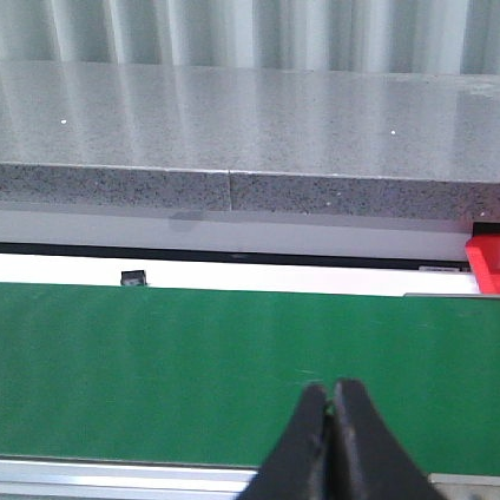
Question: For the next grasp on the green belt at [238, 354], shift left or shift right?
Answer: left

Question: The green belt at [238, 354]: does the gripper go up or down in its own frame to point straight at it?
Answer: down

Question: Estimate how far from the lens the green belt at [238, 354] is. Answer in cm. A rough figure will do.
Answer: about 32 cm

